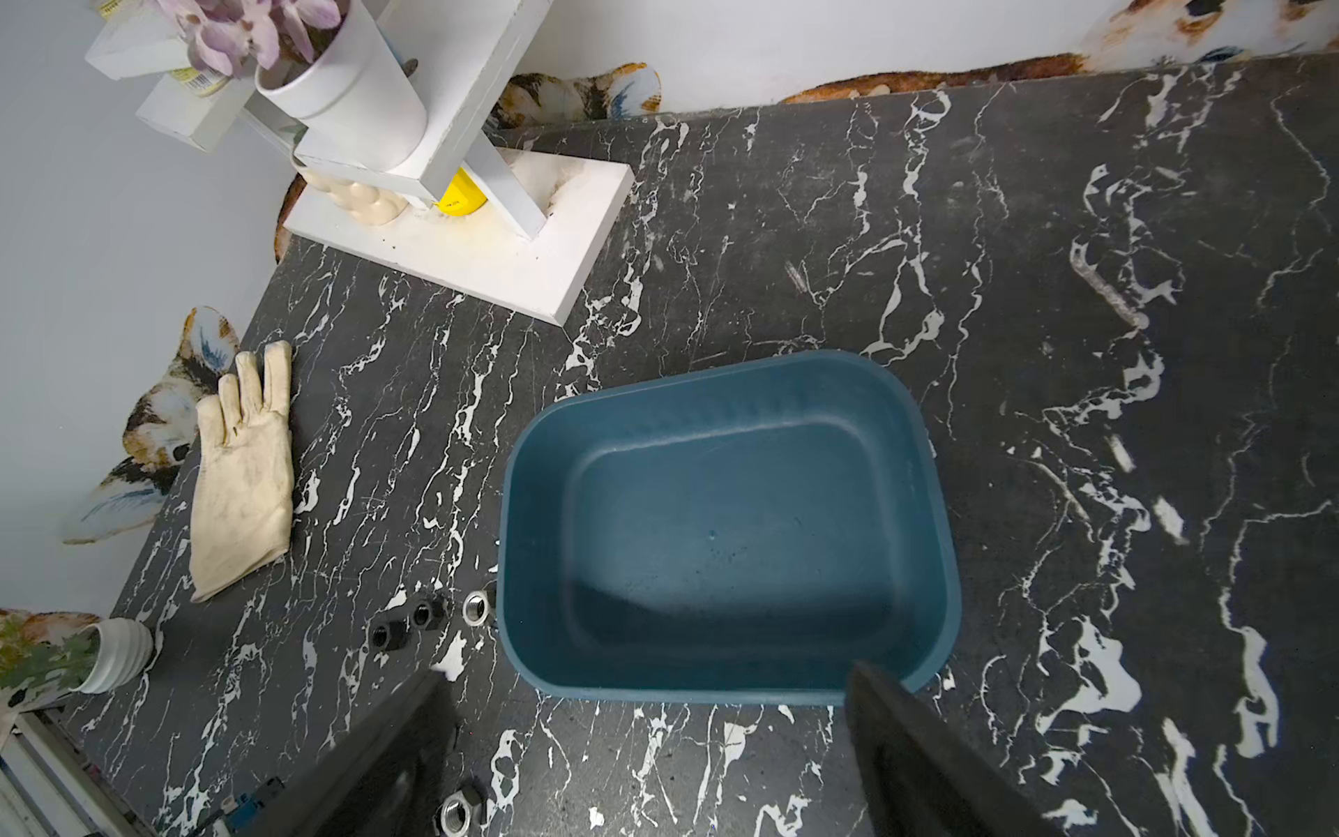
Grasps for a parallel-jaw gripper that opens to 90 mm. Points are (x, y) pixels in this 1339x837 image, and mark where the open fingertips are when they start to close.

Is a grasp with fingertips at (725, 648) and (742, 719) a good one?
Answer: Yes

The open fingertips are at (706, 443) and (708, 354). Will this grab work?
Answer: Yes

